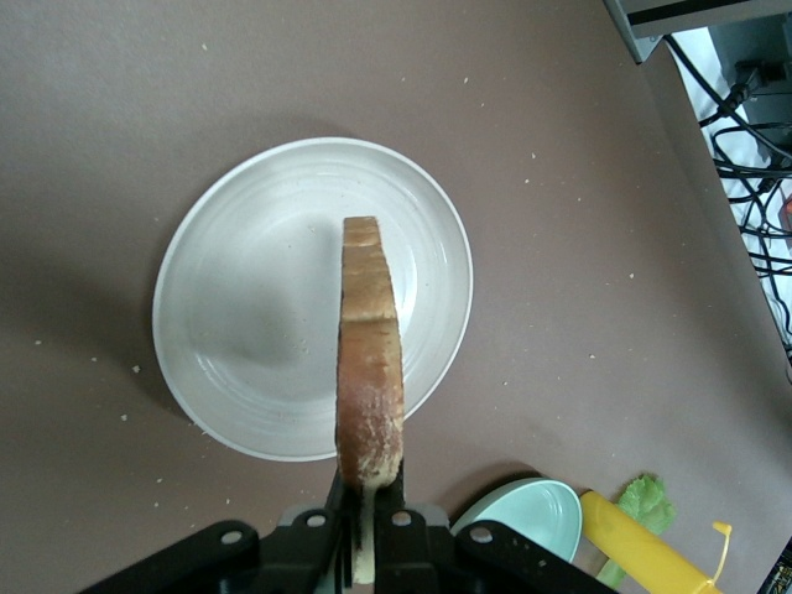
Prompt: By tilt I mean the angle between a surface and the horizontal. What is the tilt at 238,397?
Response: 15°

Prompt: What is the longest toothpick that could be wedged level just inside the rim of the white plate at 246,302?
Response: 0.187 m

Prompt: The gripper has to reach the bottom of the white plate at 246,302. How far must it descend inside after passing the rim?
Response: 0.017 m

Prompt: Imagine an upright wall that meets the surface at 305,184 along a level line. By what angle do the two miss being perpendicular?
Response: 14°

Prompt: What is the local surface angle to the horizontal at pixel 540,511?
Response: 19°

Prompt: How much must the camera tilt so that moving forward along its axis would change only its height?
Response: 35°

